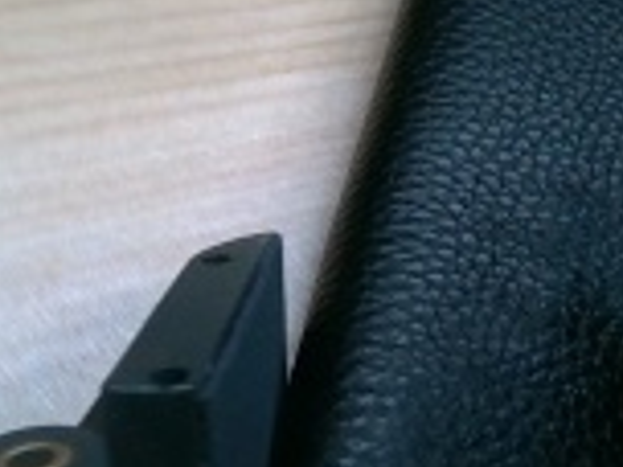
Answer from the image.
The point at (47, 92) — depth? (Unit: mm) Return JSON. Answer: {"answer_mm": 133}
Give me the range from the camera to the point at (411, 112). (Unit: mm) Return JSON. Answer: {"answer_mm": 113}
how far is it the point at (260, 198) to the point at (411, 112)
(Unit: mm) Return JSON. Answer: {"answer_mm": 29}
